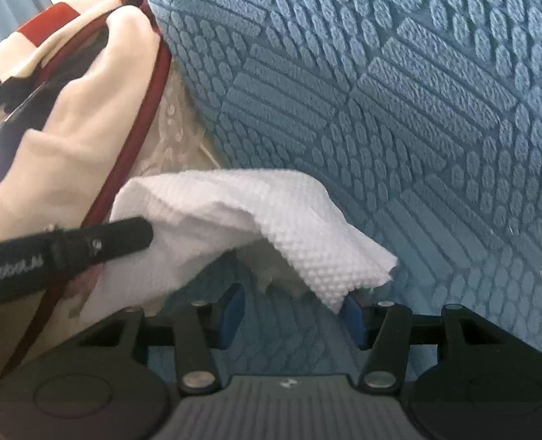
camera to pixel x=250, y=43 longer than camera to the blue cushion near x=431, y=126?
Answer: yes
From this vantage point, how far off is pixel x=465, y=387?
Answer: ~4.7 cm
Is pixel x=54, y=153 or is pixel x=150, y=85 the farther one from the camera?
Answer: pixel x=150, y=85
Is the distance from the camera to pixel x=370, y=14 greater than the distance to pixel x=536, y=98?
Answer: yes
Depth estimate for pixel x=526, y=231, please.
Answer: ~12.7 cm
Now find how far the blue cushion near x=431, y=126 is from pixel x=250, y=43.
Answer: ~11.1 cm
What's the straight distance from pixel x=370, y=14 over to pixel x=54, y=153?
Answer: ~18.9 cm
